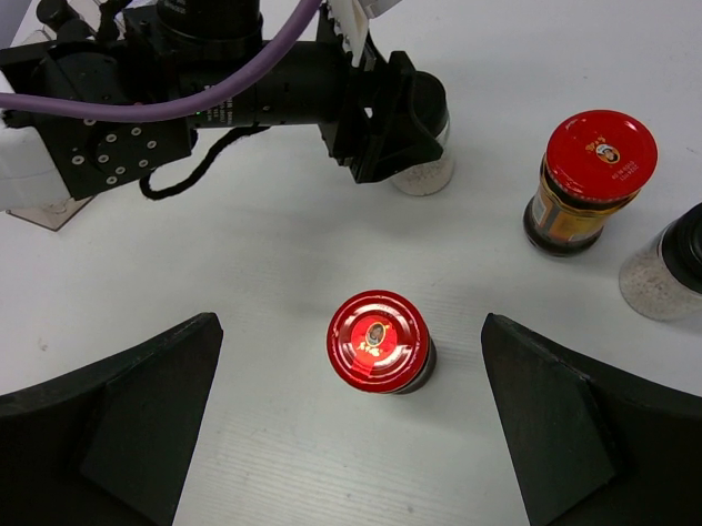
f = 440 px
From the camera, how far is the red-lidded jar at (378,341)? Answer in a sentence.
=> It's 0.277 m away.
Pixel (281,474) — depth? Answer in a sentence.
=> Pixel (281,474) sits about 0.396 m away.
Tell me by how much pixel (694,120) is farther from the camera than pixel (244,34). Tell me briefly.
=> Around 0.167 m deeper.
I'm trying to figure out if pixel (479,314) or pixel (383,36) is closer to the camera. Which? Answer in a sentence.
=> It's pixel (479,314).
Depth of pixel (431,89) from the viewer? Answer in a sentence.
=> I'd say 0.347 m.
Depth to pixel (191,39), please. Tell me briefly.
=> Roughly 0.228 m.
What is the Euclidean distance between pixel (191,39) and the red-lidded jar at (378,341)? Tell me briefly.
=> About 0.202 m, straight-line.
